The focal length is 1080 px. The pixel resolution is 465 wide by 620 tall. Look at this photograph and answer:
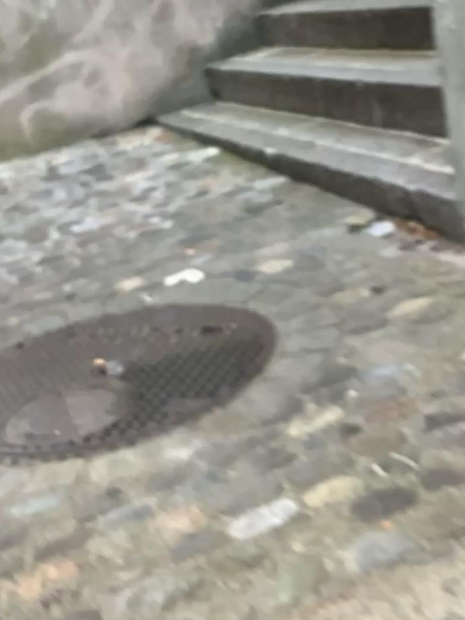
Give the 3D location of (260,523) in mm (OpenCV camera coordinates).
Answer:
(40, 307, 1568)

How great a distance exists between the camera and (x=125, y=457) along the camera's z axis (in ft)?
6.06

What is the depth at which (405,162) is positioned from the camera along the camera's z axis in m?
2.92

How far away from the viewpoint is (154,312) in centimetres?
251

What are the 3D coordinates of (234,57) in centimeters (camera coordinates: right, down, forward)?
(1, -109, 459)

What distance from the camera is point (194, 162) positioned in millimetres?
3864

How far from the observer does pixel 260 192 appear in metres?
3.31

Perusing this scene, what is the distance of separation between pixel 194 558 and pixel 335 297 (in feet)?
3.12

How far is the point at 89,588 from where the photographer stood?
149 centimetres

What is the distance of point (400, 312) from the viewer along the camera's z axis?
218 cm

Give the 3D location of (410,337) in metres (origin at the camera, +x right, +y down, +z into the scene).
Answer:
(0.34, 0.05, 2.06)

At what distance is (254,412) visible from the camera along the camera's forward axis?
1908 mm

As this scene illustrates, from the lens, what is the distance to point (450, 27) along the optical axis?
7.32 ft
